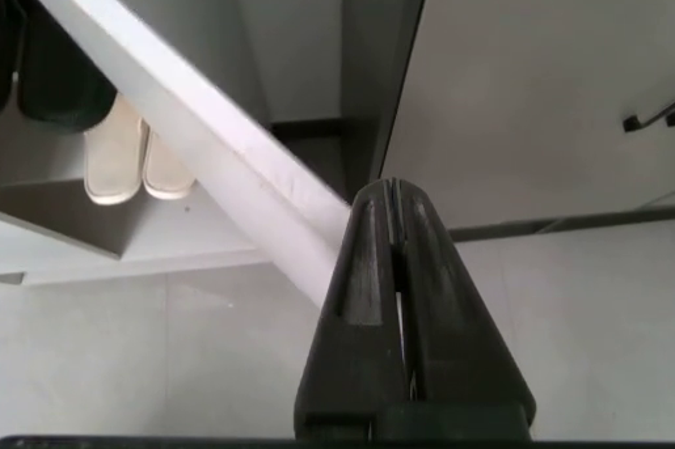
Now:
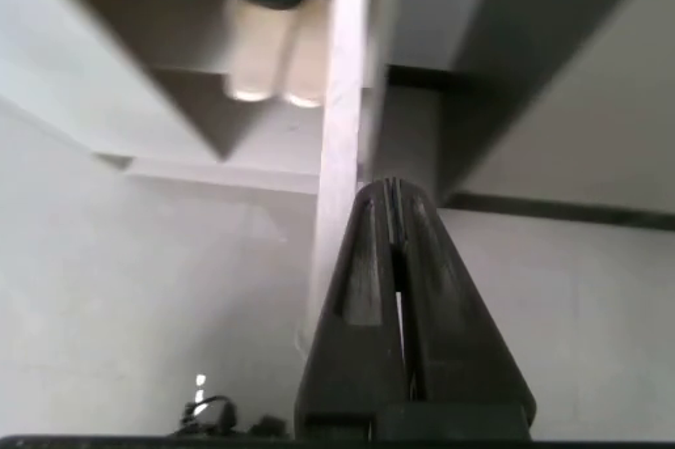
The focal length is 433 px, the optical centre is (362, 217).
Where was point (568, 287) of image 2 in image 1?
[499, 304]
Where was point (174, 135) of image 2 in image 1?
[48, 249]
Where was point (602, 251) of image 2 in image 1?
[523, 262]
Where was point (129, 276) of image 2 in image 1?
[44, 396]
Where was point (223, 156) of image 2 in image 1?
[118, 254]
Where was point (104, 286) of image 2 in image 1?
[17, 413]
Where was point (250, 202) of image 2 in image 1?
[164, 287]
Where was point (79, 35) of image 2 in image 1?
out of view
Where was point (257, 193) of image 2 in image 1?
[170, 276]
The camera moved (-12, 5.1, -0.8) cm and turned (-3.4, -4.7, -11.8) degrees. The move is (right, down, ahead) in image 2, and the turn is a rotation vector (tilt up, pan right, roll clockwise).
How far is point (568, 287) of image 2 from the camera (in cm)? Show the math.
In image 1: (499, 304)
Lens distortion: small
Corrected for the turn = (499, 304) rotated by (3.4, 4.7, 11.8) degrees = (518, 310)
Shift in x = 518 - 568 = -50 px
Pixels from centre = 518 - 362 = 156 px
Depth = (focal length * move right - pixels from centre * move ahead) / shift = (433 * (-12) - 156 * (-0.8)) / (-50) = (-5196 - (-124.8)) / (-50) = -5071.2 / (-50) = 101.4 cm
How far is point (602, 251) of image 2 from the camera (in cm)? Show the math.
In image 1: (523, 262)
Lens distortion: small
Corrected for the turn = (523, 262) rotated by (3.4, 4.7, 11.8) degrees = (553, 274)
Shift in x = 553 - 602 = -49 px
Pixels from centre = 553 - 362 = 191 px
Depth = (focal length * move right - pixels from centre * move ahead) / shift = (433 * (-12) - 191 * (-0.8)) / (-49) = (-5196 - (-152.8)) / (-49) = -5043.2 / (-49) = 102.9 cm
